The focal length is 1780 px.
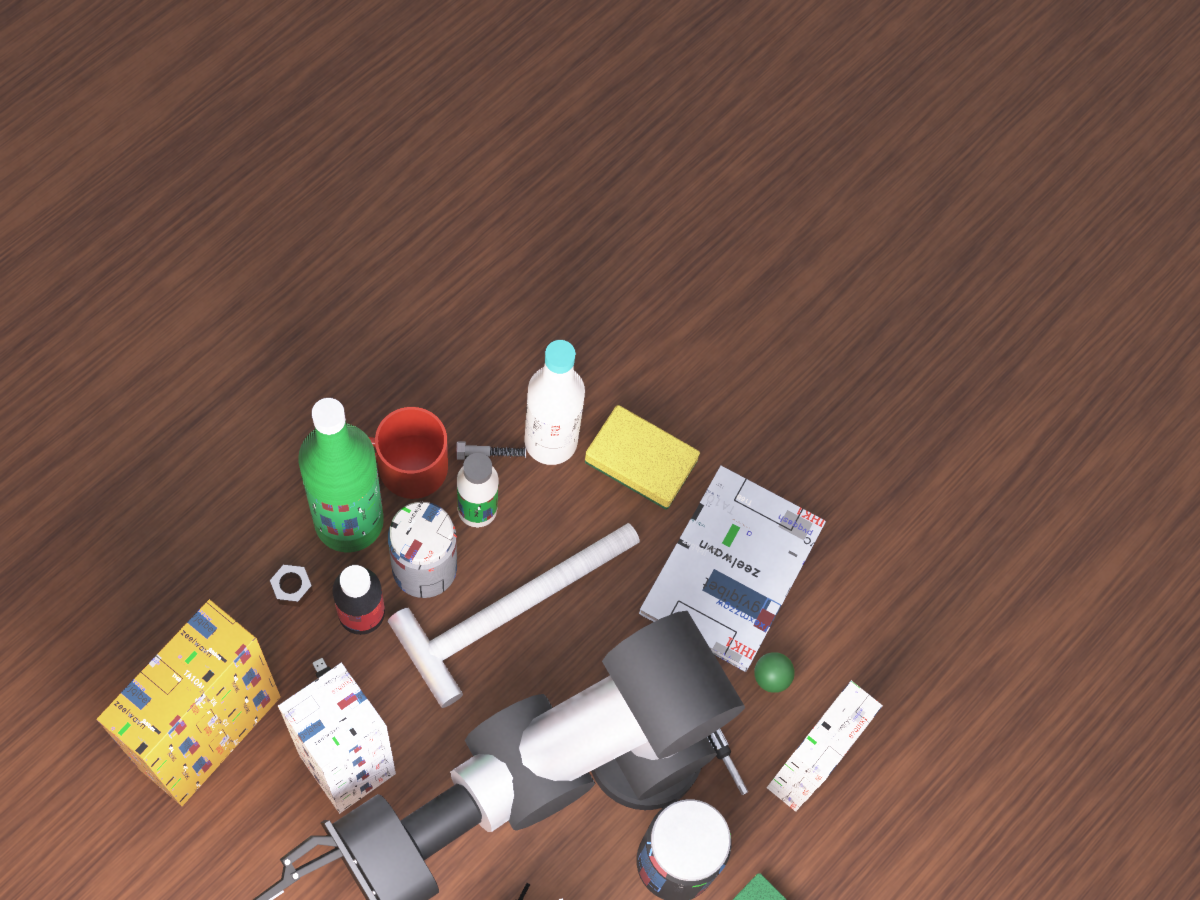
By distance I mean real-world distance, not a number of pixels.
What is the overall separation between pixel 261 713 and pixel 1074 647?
2.885ft

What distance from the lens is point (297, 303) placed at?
2045 mm

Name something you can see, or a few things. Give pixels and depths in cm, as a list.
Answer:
- bottle (341,480): 175.5 cm
- box (339,737): 163.8 cm

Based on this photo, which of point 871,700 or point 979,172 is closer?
point 871,700

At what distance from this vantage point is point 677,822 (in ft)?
5.612

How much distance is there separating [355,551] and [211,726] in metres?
0.286

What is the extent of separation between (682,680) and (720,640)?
1.165ft

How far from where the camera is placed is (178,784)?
1.761 m

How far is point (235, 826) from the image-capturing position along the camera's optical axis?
5.979 feet

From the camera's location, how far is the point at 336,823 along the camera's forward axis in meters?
1.673

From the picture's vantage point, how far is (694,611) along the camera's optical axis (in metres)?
1.922

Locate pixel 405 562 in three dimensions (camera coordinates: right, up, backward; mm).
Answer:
(-199, -115, -1826)

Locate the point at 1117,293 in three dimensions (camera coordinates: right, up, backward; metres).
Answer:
(0.616, 0.186, -2.120)

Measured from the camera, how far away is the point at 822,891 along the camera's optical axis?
183.7 cm

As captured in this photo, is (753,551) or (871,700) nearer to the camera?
(871,700)

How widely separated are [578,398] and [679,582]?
23.6cm

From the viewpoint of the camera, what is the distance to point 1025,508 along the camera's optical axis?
2010 mm
